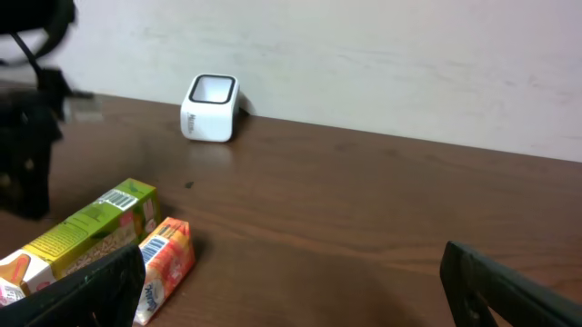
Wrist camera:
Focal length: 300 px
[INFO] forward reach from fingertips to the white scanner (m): 0.403
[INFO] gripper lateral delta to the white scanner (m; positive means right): -0.132
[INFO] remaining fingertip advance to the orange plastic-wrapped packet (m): 0.118
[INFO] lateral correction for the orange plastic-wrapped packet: left
